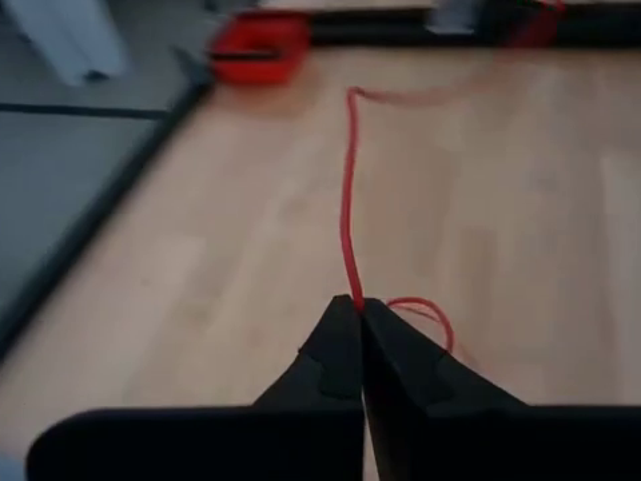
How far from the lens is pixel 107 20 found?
87.71 inches

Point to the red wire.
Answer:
[349,187]

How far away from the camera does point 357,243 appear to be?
15.39 inches

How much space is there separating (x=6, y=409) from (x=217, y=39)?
483mm

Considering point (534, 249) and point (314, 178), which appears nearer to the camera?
point (534, 249)

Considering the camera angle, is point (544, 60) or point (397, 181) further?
point (544, 60)

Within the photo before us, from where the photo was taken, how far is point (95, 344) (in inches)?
14.65

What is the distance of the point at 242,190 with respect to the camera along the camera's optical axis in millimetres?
461

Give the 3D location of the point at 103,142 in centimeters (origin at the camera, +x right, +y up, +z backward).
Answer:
(-98.0, 44.4, -195.8)

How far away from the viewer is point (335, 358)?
0.073m

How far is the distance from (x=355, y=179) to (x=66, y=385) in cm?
31.7

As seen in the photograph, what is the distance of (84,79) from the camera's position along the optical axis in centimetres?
233.0

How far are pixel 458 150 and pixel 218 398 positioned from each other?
32.5 cm

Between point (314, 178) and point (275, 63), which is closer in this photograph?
point (314, 178)

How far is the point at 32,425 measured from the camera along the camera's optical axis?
1.096 feet

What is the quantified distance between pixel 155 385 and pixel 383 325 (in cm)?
30.4

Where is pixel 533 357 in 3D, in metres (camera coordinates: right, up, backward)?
(0.151, -0.083, -0.301)

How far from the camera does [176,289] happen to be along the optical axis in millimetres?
394

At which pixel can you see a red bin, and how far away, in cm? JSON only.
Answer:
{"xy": [258, 56], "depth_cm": 53.5}
